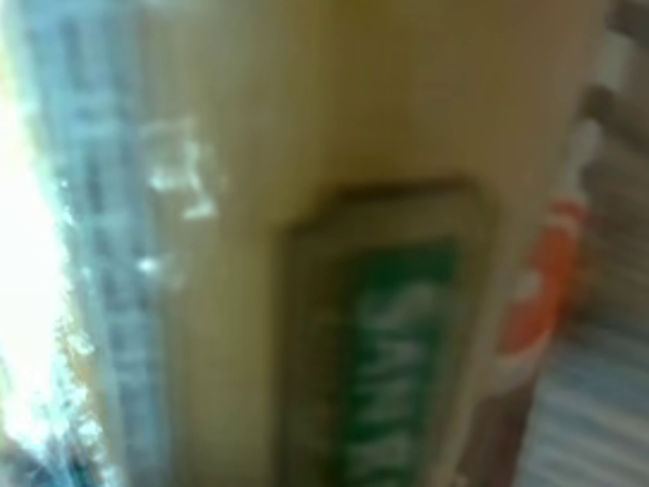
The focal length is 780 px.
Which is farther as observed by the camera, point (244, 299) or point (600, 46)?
point (600, 46)

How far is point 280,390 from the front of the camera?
6.0 centimetres

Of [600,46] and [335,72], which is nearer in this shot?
[335,72]

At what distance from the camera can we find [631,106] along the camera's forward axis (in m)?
0.082

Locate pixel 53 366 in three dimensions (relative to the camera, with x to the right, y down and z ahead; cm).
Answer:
(-4.3, 1.9, 11.9)

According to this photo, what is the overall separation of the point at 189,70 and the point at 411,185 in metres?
0.019

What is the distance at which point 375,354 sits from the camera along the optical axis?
0.062 meters

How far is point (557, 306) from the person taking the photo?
95 mm

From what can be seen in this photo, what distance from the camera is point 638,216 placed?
87mm

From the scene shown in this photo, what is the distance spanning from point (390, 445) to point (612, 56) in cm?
4.5

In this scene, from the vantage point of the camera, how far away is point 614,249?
9.0cm

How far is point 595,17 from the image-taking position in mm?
78

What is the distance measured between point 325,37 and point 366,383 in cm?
2.7

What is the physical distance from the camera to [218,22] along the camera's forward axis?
5.8 centimetres

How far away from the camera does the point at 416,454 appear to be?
2.61 inches

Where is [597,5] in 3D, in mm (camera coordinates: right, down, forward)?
(26, -23, 77)

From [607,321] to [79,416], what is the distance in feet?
0.268

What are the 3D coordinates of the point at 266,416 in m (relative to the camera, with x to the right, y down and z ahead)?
(-0.005, 0.014, 0.061)

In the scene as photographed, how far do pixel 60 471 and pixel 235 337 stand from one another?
88mm

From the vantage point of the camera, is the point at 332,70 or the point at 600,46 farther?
the point at 600,46
